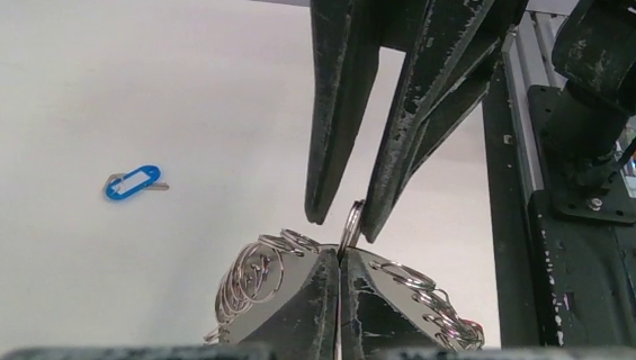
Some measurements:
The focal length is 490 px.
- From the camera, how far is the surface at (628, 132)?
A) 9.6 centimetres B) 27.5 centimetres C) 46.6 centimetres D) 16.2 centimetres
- C
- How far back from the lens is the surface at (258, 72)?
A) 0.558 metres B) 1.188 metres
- A
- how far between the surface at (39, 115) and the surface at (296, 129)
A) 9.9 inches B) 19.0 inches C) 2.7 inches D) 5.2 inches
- A
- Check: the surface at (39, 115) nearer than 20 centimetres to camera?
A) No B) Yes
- A
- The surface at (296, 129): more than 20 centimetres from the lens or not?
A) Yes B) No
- A
